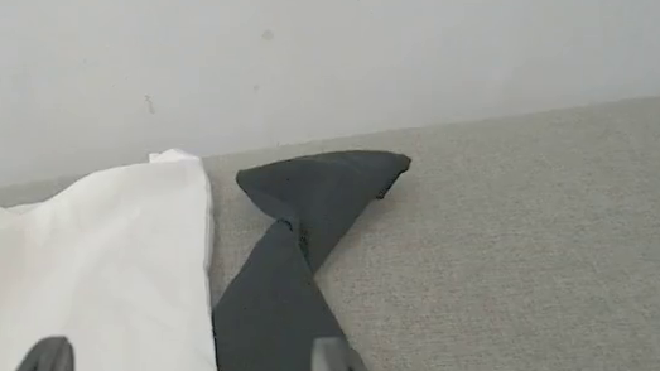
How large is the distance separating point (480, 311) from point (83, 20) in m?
0.449

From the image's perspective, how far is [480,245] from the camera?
35.8 centimetres

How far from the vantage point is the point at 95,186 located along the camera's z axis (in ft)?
1.298

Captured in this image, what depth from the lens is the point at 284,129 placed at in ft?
2.158

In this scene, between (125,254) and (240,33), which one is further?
(240,33)

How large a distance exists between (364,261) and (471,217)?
7.4 centimetres

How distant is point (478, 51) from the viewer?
2.086 feet

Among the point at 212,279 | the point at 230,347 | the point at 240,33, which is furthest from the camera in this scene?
the point at 240,33

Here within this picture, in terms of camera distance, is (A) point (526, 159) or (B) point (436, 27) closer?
(A) point (526, 159)

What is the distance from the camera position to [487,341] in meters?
0.296

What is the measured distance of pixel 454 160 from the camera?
450mm

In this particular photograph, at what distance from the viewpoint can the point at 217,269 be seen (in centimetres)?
35.2

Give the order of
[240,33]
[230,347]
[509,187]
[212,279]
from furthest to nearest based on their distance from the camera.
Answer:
[240,33], [509,187], [212,279], [230,347]

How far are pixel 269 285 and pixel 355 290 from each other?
0.048 metres

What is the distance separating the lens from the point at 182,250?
35.5 centimetres

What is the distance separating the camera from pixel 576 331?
30.0cm

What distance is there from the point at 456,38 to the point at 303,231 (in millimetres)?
346

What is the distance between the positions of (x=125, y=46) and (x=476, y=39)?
32.4 centimetres

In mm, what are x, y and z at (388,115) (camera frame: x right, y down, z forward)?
(54, -67, 661)

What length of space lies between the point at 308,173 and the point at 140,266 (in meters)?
0.112

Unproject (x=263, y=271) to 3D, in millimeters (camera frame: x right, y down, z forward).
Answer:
(-34, 44, 316)

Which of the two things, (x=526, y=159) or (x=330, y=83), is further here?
(x=330, y=83)

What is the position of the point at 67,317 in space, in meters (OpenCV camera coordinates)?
(-0.138, 0.069, 0.307)
